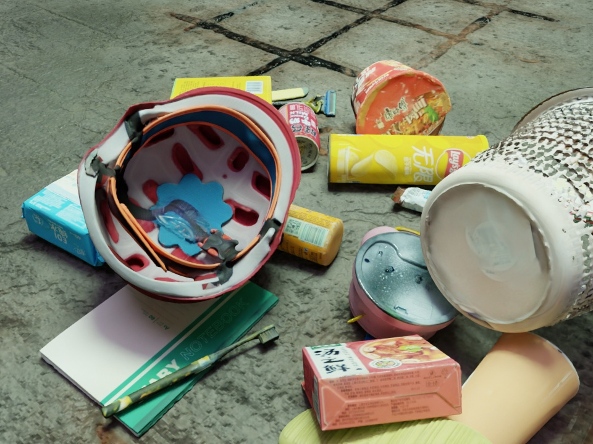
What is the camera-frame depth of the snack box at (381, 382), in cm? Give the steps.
Opposite edges: (303, 388), (460, 369)
Real span across the line of sight ≈ 13.8 cm
Span in pixels = √((460 - 303)² + (388 - 369)²) = 158 px
Focal length ≈ 570 px
Distance from the camera = focal length · real span / span in pixels = 570 · 13.8 / 158 = 49.8 cm
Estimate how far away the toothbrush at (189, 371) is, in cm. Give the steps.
Opposite edges: (102, 411), (276, 330)
Real span across the line of sight ≈ 18.7 cm
Span in pixels = √((276 - 102)² + (411 - 330)²) = 192 px
Distance from the camera = focal length · real span / span in pixels = 570 · 18.7 / 192 = 55.5 cm
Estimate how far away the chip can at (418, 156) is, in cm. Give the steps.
Opposite edges: (328, 146), (488, 147)
Real span across the line of sight ≈ 22.1 cm
Span in pixels = √((488 - 328)² + (147 - 146)²) = 160 px
Distance from the camera = focal length · real span / span in pixels = 570 · 22.1 / 160 = 78.7 cm
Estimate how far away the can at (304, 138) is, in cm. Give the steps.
Opposite edges: (288, 102), (312, 166)
Real span across the line of sight ≈ 10.0 cm
Span in pixels = √((312 - 288)² + (166 - 102)²) = 68 px
Distance from the camera = focal length · real span / span in pixels = 570 · 10.0 / 68 = 83.8 cm
